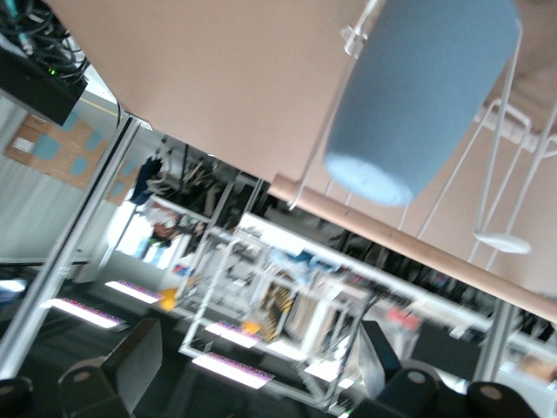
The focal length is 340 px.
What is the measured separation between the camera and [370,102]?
0.535 feet

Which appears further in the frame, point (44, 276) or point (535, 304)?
point (44, 276)

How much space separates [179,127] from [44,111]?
0.903ft

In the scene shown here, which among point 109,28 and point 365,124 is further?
point 109,28

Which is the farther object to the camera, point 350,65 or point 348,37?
point 350,65

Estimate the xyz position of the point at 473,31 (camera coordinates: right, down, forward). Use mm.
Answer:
(91, -86, 158)

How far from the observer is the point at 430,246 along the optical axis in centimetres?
22.7

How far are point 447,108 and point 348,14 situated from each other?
17.7cm

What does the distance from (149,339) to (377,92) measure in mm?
151

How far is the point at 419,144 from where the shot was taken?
0.508 feet

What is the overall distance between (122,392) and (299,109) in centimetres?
42.7

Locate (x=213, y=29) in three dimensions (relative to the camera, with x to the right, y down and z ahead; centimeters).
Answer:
(-7.7, -20.9, 38.2)

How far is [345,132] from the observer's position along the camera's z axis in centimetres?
16.7

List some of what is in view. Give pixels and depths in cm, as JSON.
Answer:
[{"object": "light-blue cup", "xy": [418, 97], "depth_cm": 15.6}, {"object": "cup holder", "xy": [503, 244], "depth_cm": 18.6}]

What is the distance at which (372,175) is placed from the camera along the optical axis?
164 millimetres

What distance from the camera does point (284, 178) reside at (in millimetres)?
214

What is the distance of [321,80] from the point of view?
0.391 meters

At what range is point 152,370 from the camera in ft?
0.465
